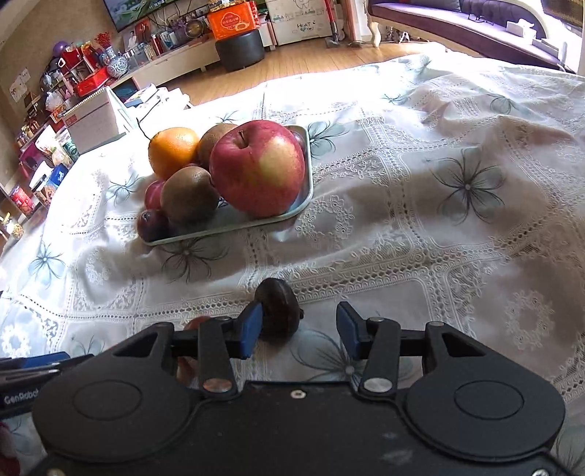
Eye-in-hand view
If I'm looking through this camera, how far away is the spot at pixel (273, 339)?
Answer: Seen from the camera, the spot at pixel (273, 339) lies at a depth of 18.1 cm.
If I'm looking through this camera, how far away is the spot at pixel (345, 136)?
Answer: Seen from the camera, the spot at pixel (345, 136) lies at a depth of 26.3 cm.
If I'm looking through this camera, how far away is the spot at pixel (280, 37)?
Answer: Seen from the camera, the spot at pixel (280, 37) lies at a depth of 203.7 cm.
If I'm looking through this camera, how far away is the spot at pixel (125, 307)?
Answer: Seen from the camera, the spot at pixel (125, 307) lies at a depth of 23.8 cm.
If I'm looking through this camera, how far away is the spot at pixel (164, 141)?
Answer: Seen from the camera, the spot at pixel (164, 141) lies at a depth of 26.3 cm.
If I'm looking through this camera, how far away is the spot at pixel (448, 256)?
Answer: Seen from the camera, the spot at pixel (448, 256) lies at a depth of 18.0 cm.
